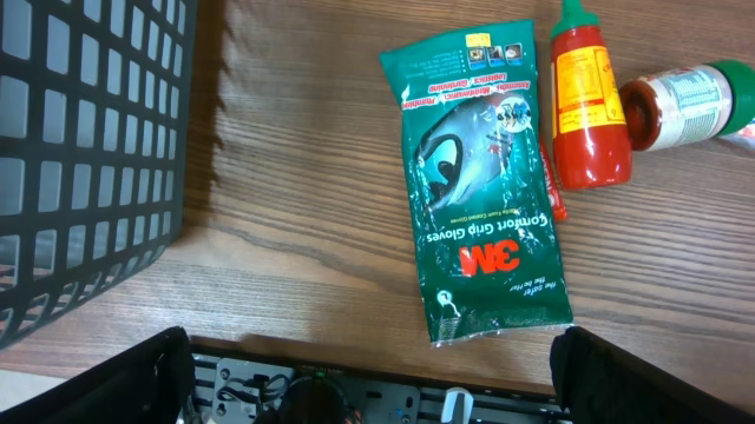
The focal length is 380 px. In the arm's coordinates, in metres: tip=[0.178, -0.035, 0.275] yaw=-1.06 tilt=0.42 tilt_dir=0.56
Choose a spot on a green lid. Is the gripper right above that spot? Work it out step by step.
Green lid: at (575, 18)
Going straight down, the gripper lands at: (382, 234)
Gap right in the image ≈ 0.167 m
Gap up in the image ≈ 0.198 m
Image right, in the arm's axes = (cos(yaw), sin(yaw)) = (cos(-1.06), sin(-1.06)) = (0.489, -0.872)
Image up, in the arm's axes = (-sin(yaw), cos(yaw)) = (0.872, 0.489)
Move = gap right × image right + gap up × image up = 0.167 × (0.489, -0.872) + 0.198 × (0.872, 0.489) = (0.254, -0.049) m
New position = tip + move = (0.178, -0.035) + (0.254, -0.049) = (0.432, -0.084) m
Distance to move = √(0.254² + (-0.049)²) = 0.259 m
Lined up (within 0.02 m)? 0.259 ≥ 0.02, so no
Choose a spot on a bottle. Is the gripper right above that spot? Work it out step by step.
Bottle: at (591, 136)
Going straight down, the gripper lands at: (382, 234)
Gap right in the image ≈ 0.175 m
Gap up in the image ≈ 0.092 m
Image right, in the arm's axes = (cos(yaw), sin(yaw)) = (cos(-1.06), sin(-1.06)) = (0.489, -0.872)
Image up, in the arm's axes = (-sin(yaw), cos(yaw)) = (0.872, 0.489)
Move = gap right × image right + gap up × image up = 0.175 × (0.489, -0.872) + 0.092 × (0.872, 0.489) = (0.166, -0.108) m
New position = tip + move = (0.178, -0.035) + (0.166, -0.108) = (0.344, -0.143) m
Distance to move = √(0.166² + (-0.108)²) = 0.198 m
Lined up (within 0.02 m)? 0.198 ≥ 0.02, so no
